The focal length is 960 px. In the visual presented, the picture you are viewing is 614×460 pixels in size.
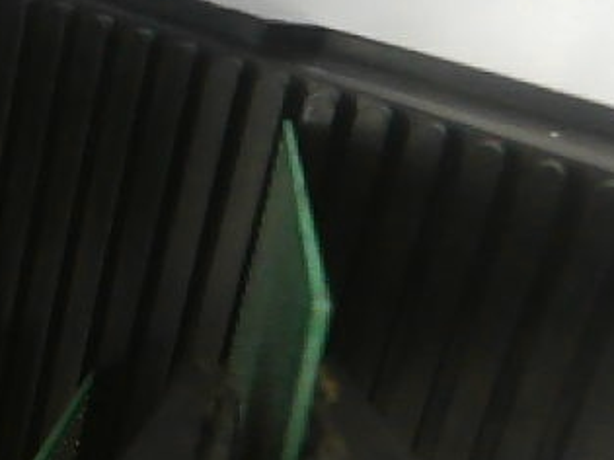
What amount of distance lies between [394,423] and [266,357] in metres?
0.046

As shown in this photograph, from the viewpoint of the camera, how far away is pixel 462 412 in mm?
153

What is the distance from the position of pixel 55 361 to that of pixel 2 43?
6.0 cm

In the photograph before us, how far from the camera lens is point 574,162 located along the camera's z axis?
0.466 ft

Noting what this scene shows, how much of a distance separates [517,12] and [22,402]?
0.118 m

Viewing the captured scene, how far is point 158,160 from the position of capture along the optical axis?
16.5 centimetres

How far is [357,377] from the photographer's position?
0.158m

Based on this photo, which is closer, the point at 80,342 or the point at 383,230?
the point at 383,230

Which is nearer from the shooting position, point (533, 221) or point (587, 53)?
point (533, 221)

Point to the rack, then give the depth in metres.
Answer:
(505,310), 0.148 metres

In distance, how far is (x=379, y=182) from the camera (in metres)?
0.152

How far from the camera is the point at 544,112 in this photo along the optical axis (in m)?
0.169

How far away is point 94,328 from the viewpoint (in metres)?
0.176

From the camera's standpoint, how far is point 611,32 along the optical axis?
6.64 inches

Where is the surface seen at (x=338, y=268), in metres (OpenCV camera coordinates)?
(0.005, 0.006, 0.156)

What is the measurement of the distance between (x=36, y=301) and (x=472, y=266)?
8.2 cm

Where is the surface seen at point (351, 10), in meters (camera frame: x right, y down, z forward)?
(0.009, -0.042, 0.185)

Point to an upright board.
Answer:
[291,289]
